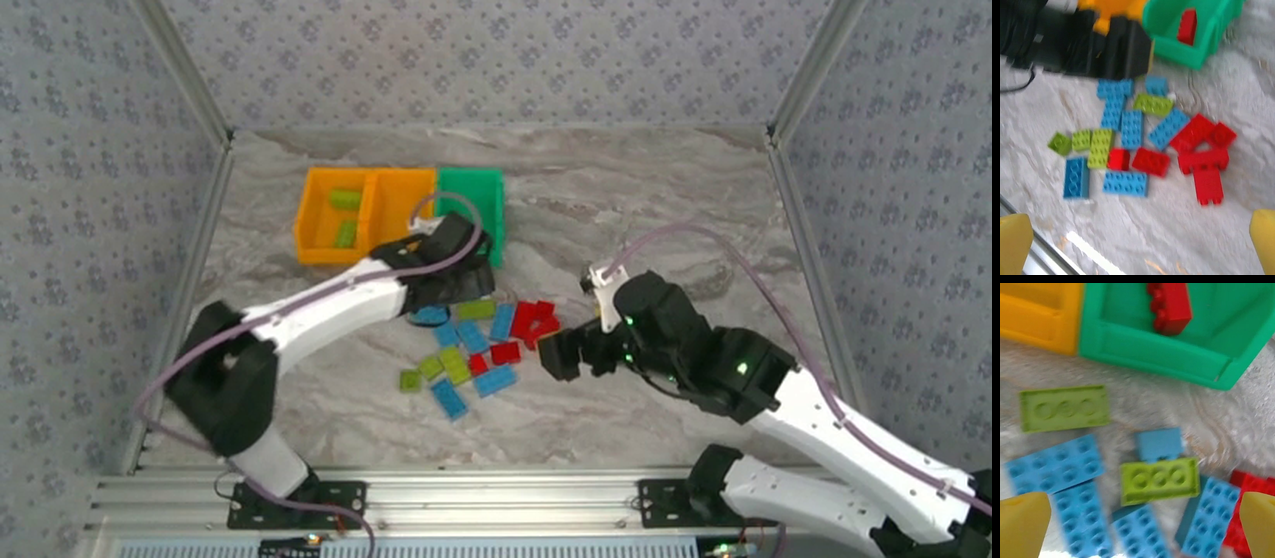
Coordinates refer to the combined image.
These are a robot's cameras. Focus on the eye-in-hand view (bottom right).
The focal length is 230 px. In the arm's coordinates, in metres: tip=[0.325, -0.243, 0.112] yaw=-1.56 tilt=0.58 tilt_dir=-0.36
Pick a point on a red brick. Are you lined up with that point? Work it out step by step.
Red brick: pixel (1170, 306)
Where the gripper would land: (1119, 475)
Error right in the image ≈ 0.033 m
Error up in the image ≈ 0.127 m
Image right, in the arm's axes = (cos(yaw), sin(yaw)) = (cos(-1.56), sin(-1.56)) = (0.011, -1.000)
Image up, in the arm's axes = (-sin(yaw), cos(yaw)) = (1.000, 0.011)
Move = error right × image right + error up × image up = 0.033 × (0.011, -1.000) + 0.127 × (1.000, 0.011) = (0.127, -0.032) m
New position = tip + move = (0.325, -0.243) + (0.127, -0.032) = (0.452, -0.275) m
Distance to move = √(0.127² + (-0.032)²) = 0.131 m
Lined up (within 0.02 m)? 0.131 ≥ 0.02, so no
